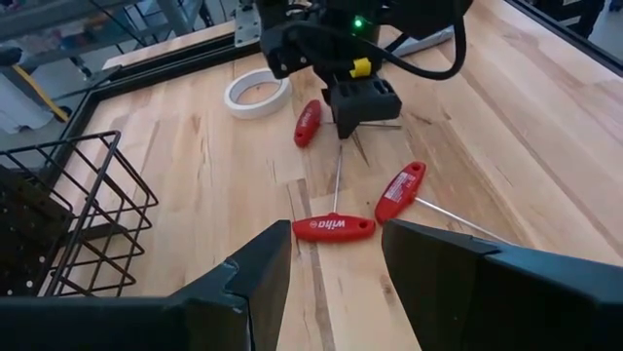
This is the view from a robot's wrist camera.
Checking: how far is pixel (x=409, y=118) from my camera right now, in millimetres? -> Approx. 378 millimetres.
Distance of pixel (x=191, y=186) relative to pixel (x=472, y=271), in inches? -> Approx. 14.5 inches.
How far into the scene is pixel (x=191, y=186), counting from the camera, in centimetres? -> Approx. 38.5 centimetres.
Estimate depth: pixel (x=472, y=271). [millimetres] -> Approx. 66 millimetres.
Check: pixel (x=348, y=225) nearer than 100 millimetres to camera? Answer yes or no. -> No.
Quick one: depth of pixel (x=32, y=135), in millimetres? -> Approx. 2390 millimetres.
